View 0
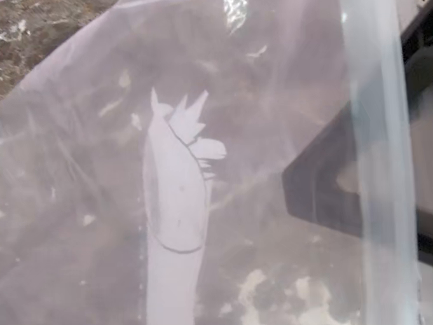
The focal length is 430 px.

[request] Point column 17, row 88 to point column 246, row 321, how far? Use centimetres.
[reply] 31.3 cm
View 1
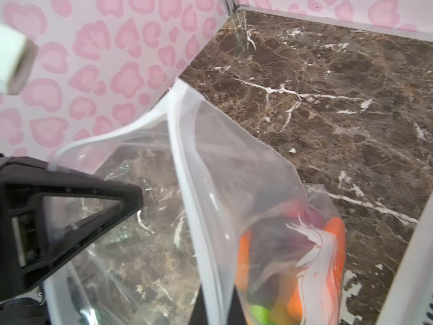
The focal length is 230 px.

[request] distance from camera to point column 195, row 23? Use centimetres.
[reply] 64.7 cm
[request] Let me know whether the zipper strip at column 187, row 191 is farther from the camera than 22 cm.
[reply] no
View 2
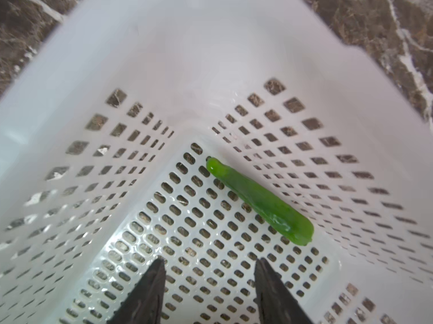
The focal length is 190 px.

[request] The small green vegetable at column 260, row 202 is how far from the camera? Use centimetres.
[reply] 15.4 cm
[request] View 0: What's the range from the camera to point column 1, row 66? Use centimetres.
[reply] 46.9 cm
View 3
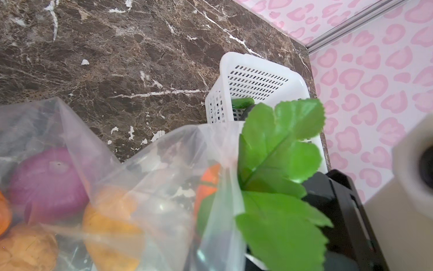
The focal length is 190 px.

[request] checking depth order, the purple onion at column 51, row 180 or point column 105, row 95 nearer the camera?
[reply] the purple onion at column 51, row 180
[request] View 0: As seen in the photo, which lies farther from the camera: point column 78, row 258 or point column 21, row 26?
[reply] point column 21, row 26
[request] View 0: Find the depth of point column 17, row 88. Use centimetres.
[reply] 44.5 cm
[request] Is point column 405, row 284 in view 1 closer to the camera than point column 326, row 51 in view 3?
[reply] yes
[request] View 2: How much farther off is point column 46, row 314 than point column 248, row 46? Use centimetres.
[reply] 9.0 cm
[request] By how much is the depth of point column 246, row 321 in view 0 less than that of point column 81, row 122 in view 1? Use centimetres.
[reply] 25.9 cm
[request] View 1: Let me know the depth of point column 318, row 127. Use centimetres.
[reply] 40.3 cm
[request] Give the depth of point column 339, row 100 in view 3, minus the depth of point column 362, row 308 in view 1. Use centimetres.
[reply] 47.1 cm
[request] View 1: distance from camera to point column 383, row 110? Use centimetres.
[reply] 37.7 cm
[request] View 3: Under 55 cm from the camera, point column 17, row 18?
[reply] yes
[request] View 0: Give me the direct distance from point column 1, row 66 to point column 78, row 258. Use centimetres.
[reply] 23.1 cm
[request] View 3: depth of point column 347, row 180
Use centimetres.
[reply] 15.4 cm
